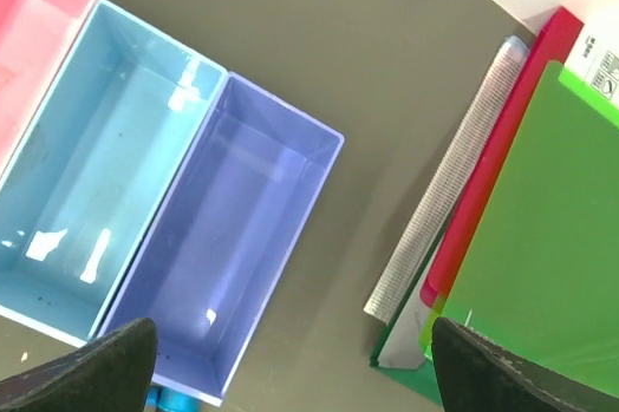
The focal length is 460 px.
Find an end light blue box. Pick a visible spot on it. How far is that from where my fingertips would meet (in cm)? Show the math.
Where the fingertips would meet: at (293, 327), depth ≈ 14.9 cm
End light blue box: at (72, 207), depth ≈ 30.1 cm
Ahead = object depth - fingertip depth = 30.1 - 14.9 = 15.2 cm
Right of the fingertips ≈ -14.8 cm
Down from the fingertips ≈ -5.8 cm
Straight-line distance = √(ahead² + right² + down²) = √(15.2² + (-14.8)² + (-5.8)²) = 22.0 cm
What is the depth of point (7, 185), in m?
0.235
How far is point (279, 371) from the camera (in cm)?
33.3
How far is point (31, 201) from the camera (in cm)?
27.3
